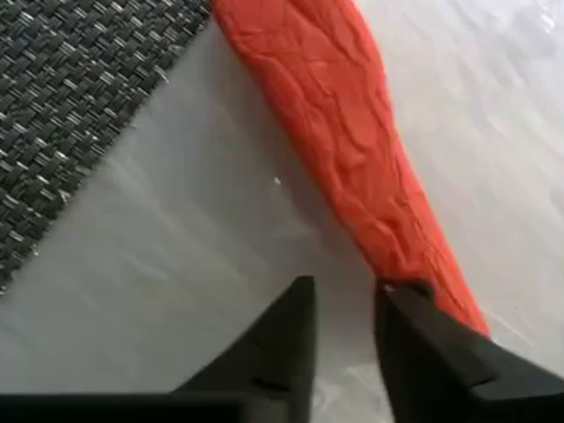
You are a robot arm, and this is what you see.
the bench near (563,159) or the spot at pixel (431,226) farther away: bench near (563,159)
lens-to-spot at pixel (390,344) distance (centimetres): 8.7
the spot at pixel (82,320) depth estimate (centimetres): 10.7
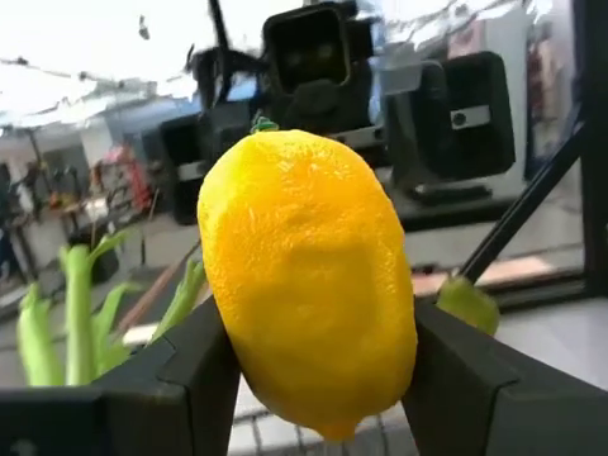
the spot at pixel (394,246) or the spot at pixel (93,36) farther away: spot at pixel (93,36)
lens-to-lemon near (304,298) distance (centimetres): 7.6
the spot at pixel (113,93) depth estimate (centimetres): 385.3
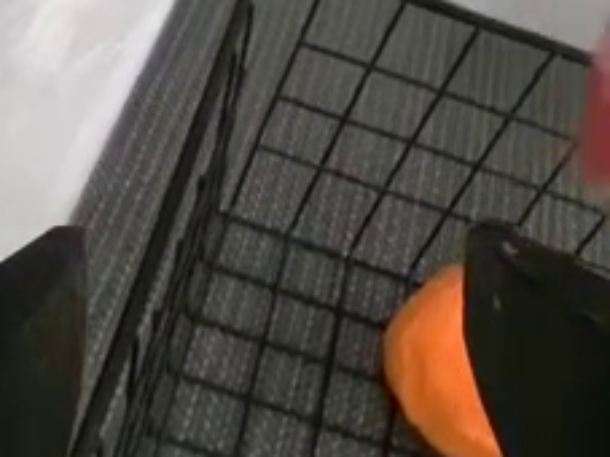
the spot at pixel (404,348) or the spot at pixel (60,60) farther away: spot at pixel (60,60)
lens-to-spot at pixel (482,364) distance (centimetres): 10.4
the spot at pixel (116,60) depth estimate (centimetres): 41.1
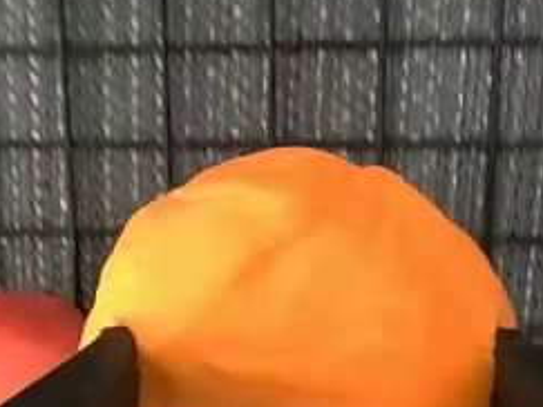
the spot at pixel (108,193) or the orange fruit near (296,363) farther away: spot at pixel (108,193)
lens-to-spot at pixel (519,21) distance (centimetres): 18.5
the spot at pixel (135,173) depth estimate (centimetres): 20.2
